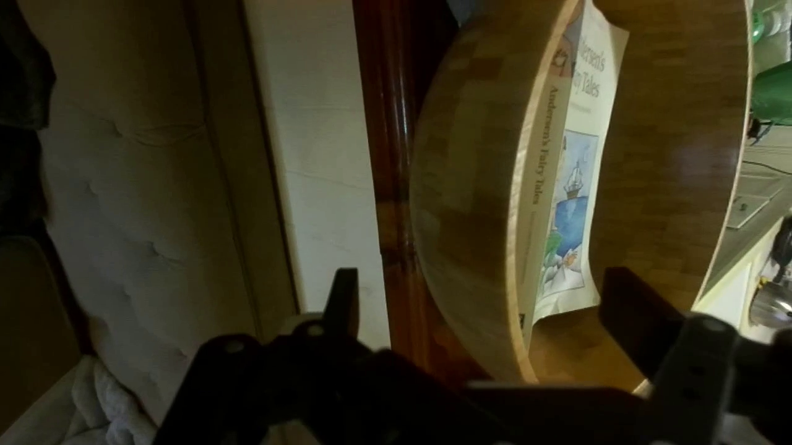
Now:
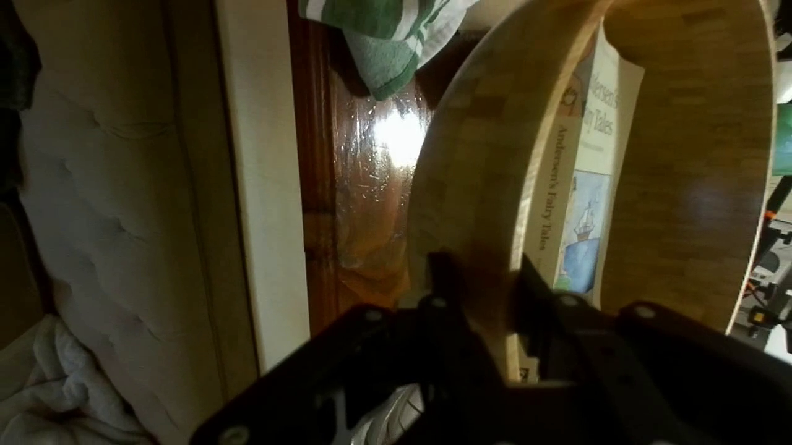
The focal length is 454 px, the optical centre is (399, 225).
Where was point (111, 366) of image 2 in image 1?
[156, 408]
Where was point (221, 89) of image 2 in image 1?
[253, 84]
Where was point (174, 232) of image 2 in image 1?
[213, 250]
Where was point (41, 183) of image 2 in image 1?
[67, 210]
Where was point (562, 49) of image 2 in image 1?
moved
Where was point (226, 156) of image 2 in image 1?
[264, 160]
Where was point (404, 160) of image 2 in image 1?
hidden
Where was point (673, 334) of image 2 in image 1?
on the gripper
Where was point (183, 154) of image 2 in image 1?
[217, 161]
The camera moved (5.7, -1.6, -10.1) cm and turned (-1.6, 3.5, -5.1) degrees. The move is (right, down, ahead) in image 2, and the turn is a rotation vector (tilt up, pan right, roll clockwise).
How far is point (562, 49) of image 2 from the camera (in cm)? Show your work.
Same point in image 1: it moved, so can't triangulate
Depth ≈ 15.5 cm
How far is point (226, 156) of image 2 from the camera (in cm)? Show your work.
Same point in image 1: (264, 160)
Lens distortion: small
With the camera's turn undone = (264, 160) rotated by (1.6, -3.5, 5.1) degrees = (240, 132)
Shift in y = 132 - 156 = -24 px
Pixels from centre = 132 - 225 = -93 px
Depth = (focal length * move down - pixels from centre * move ahead) / shift = (454 * (-1.6) - (-93) * (-10.1)) / (-24) = (-726.4 - 939.3) / (-24) = -1665.7 / (-24) = 69.4 cm
